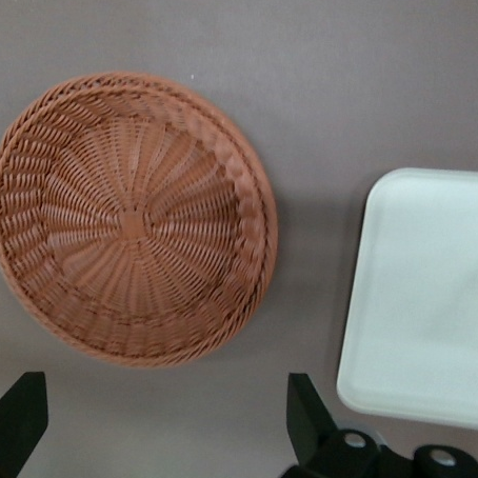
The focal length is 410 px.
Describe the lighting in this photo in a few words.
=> Soft, dim, with faint shadows
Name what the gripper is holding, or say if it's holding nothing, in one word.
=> Nothing
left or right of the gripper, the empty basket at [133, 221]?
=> left
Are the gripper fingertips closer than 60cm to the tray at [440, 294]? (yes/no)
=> yes
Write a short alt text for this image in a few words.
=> Woven basket and white tray on grey surface
